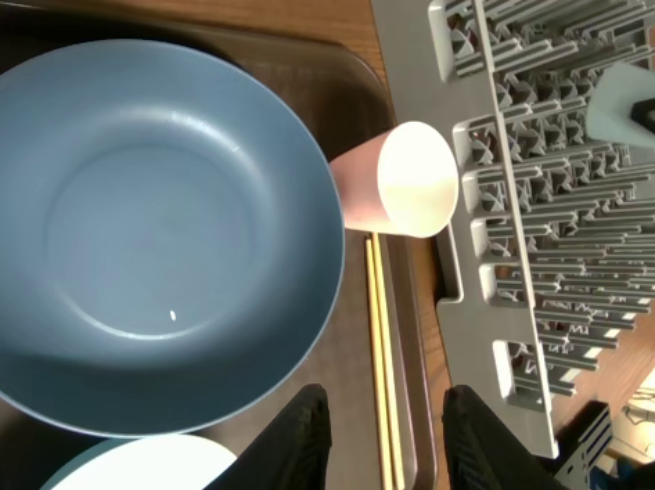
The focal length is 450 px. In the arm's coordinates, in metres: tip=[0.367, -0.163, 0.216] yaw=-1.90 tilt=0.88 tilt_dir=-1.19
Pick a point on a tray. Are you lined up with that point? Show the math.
Tray: pixel (6, 450)
Spot straight below the gripper: (130, 325)
Error right in the picture ≈ -0.051 m
Error up in the picture ≈ -0.060 m
Picture right, in the arm's axes = (cos(yaw), sin(yaw)) = (cos(-1.90), sin(-1.90)) = (-0.323, -0.946)
Picture up, in the arm's axes = (-sin(yaw), cos(yaw)) = (0.946, -0.323)
Move = error right × picture right + error up × picture up = -0.051 × (-0.323, -0.946) + (-0.060) × (0.946, -0.323) = (-0.040, 0.068) m
Goal = tip + move = (0.367, -0.163) + (-0.040, 0.068) = (0.327, -0.095) m
Length of the move = √((-0.040)² + 0.068²) = 0.079 m
Lined up (within 0.02 m)? 0.079 ≥ 0.02, so no
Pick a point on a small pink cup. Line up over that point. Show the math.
Small pink cup: pixel (396, 172)
Spot straight below the gripper: (130, 325)
Error right in the picture ≈ 0.149 m
Error up in the picture ≈ 0.103 m
Picture right, in the arm's axes = (cos(yaw), sin(yaw)) = (cos(-1.90), sin(-1.90)) = (-0.323, -0.946)
Picture up, in the arm's axes = (-sin(yaw), cos(yaw)) = (0.946, -0.323)
Move = error right × picture right + error up × picture up = 0.149 × (-0.323, -0.946) + 0.103 × (0.946, -0.323) = (0.049, -0.174) m
Goal = tip + move = (0.367, -0.163) + (0.049, -0.174) = (0.416, -0.337) m
Length of the move = √(0.049² + (-0.174)²) = 0.181 m
Lined up to begin with (within 0.02 m)? 0.181 ≥ 0.02, so no
